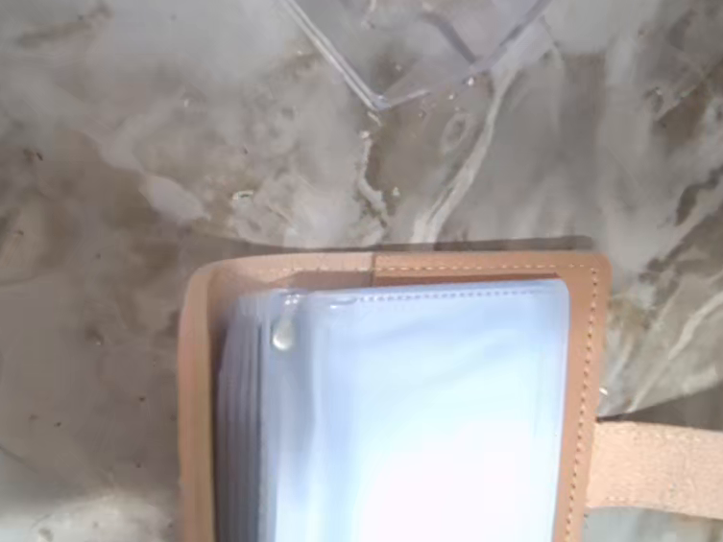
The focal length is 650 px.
* **the salmon-pink leather booklet card holder at x=581, y=382 distance from viewpoint:** 17 cm.
* **estimated depth of the spot at x=47, y=158:** 12 cm.
* **distant one of the spot at x=89, y=275, the spot at x=476, y=470:** The spot at x=476, y=470.
* **the spot at x=562, y=55 distance from lens:** 16 cm.
* **measured depth of the spot at x=569, y=250:** 17 cm.
* **the spot at x=582, y=47 camera depth:** 16 cm.
* **the spot at x=357, y=47 camera distance:** 14 cm.
